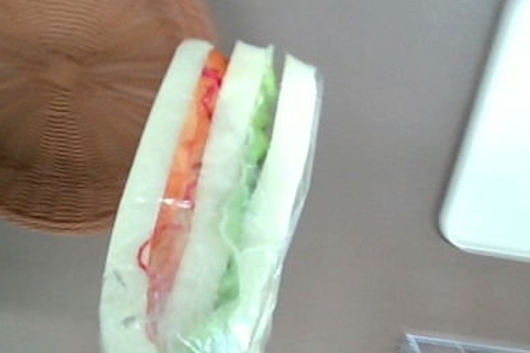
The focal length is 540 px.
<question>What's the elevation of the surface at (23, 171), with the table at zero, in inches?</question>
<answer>It's 0.7 inches up.</answer>
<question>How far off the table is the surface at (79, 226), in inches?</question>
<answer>Its height is 2.1 inches.</answer>
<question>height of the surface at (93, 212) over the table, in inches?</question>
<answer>Its height is 1.7 inches.</answer>
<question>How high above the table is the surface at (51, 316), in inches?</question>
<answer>Its height is 0.0 inches.</answer>
